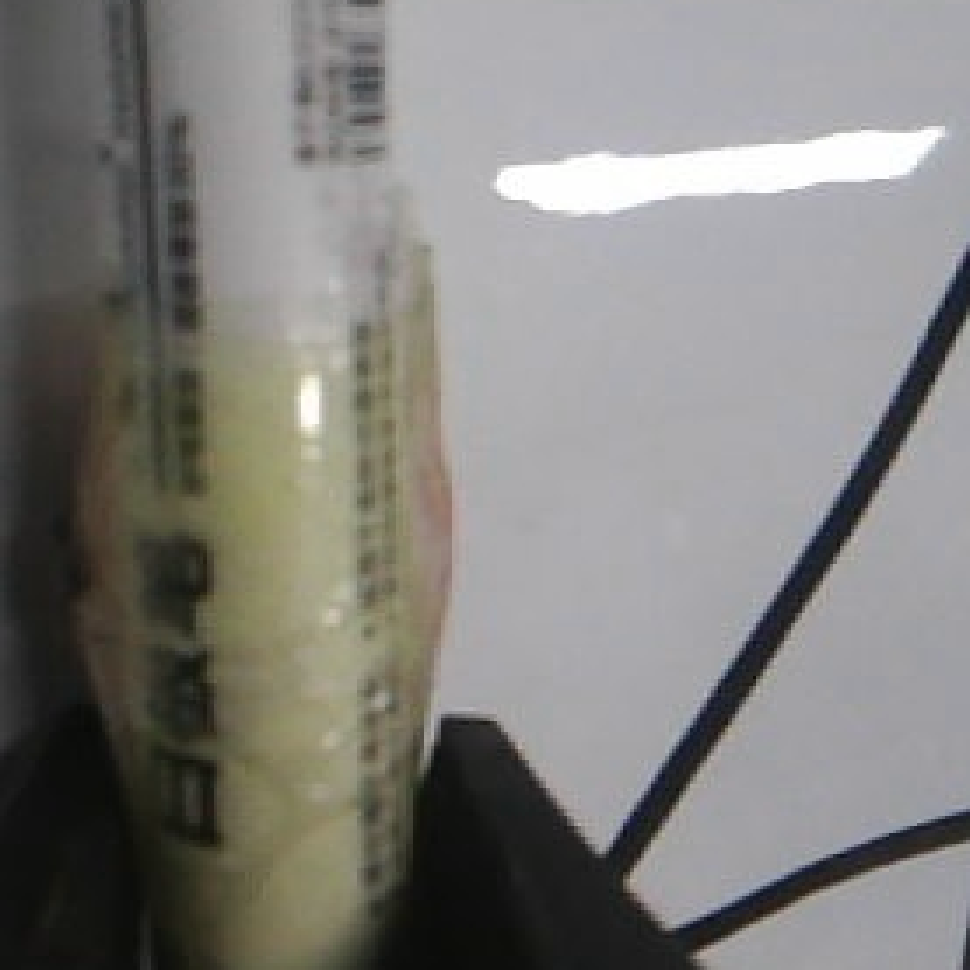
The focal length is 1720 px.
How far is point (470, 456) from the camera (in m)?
0.12
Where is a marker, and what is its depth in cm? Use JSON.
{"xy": [260, 477], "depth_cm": 9.6}
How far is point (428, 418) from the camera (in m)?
0.11
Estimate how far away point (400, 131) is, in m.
0.11
